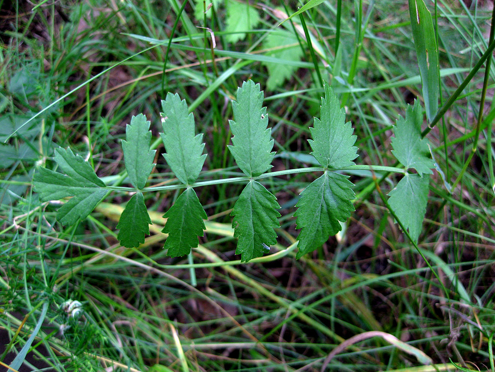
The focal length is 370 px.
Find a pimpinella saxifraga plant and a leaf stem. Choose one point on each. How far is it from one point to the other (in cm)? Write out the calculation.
Pimpinella saxifraga plant: pixel (256, 167), depth ≈ 11.5 cm
Leaf stem: pixel (267, 175), depth ≈ 11.5 cm
Offset across the image ≈ 0.4 cm
Depth offset = 11.5 - 11.5 = 0.0 cm
Distance = √(offset across the image² + depth offset²) = √(0.4² + 0.0²) = 0.4 cm
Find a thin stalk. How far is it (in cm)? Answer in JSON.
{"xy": [311, 49], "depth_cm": 13.9}
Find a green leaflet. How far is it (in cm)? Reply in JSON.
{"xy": [251, 131], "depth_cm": 11.4}
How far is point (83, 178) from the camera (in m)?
0.119
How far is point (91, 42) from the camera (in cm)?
19.4
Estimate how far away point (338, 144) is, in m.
0.115
